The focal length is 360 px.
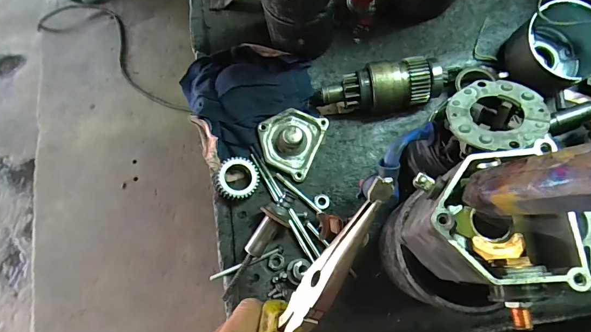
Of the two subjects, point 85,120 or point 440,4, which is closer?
point 440,4

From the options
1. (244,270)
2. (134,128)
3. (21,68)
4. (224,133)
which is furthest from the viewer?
(21,68)

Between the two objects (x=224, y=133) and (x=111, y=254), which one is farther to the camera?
(x=111, y=254)

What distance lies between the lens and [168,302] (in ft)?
4.288

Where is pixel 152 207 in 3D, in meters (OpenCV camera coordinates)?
(-0.520, 0.149, 1.308)

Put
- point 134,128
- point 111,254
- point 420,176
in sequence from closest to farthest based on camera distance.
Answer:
point 420,176
point 111,254
point 134,128

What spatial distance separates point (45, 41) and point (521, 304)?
1.904 m

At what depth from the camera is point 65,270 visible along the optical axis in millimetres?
1247

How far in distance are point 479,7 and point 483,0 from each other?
0.012 meters

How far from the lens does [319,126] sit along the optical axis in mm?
427

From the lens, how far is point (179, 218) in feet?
4.387

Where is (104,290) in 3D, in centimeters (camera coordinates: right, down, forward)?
(-65.0, 42.5, 123.1)

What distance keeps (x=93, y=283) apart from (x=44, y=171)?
1.636ft

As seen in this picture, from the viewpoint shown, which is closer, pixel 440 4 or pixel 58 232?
pixel 440 4

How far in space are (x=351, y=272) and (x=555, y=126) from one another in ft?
0.929

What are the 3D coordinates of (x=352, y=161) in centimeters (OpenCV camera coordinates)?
(6.8, -0.5, 42.5)

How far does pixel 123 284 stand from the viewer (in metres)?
1.222

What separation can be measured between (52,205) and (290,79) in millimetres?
1270

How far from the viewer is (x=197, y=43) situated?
18.20 inches

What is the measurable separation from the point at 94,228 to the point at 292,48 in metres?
1.185

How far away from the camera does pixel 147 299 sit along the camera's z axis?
1.262 meters

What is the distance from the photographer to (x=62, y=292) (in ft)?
4.107

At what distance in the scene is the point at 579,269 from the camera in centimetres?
17.7
